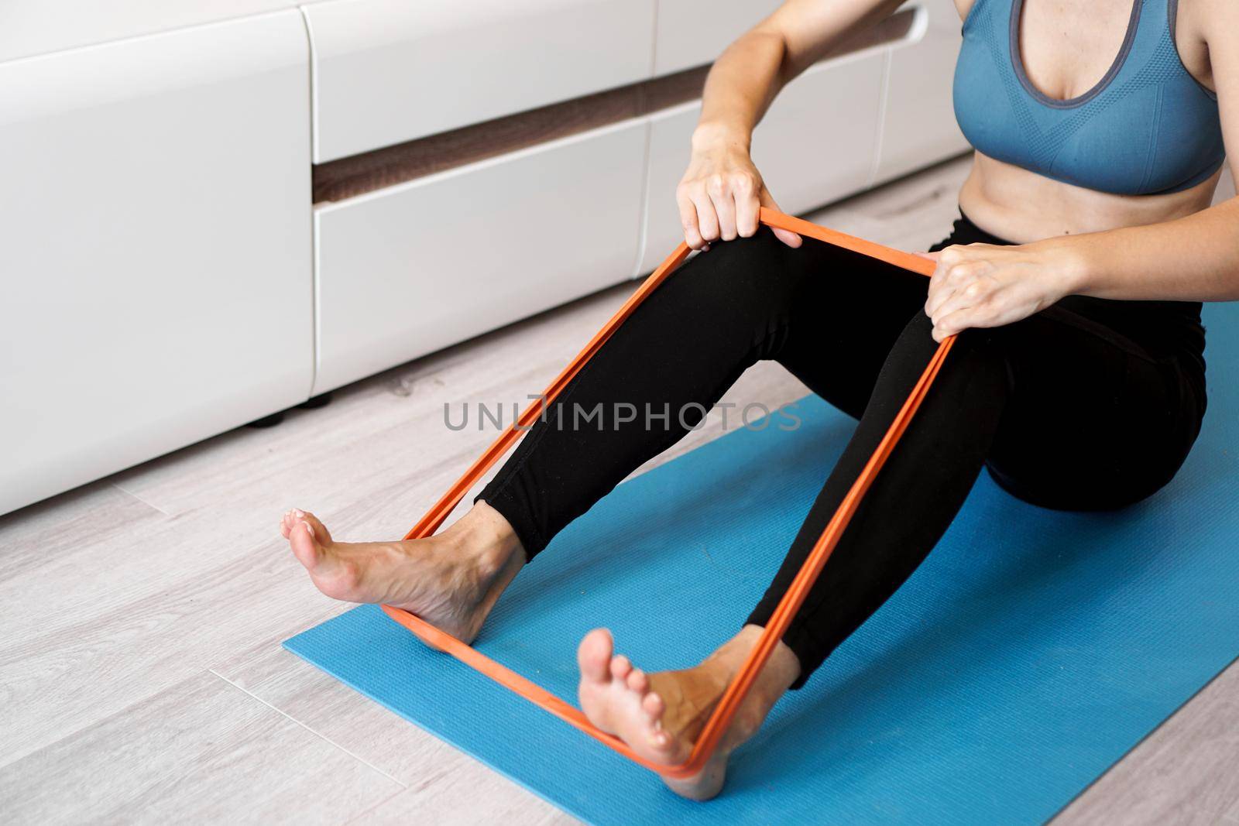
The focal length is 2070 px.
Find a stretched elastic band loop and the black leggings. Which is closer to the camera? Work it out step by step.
Stretched elastic band loop: at (793, 588), depth ~ 191.1 cm
Black leggings: at (865, 361), depth ~ 219.2 cm
Compare the depths: 191.1 < 219.2
Closer: stretched elastic band loop
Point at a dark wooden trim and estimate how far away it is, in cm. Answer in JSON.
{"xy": [537, 128], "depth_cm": 285.1}
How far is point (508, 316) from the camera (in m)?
2.95
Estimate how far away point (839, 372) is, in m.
2.20
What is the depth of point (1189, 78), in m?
2.10
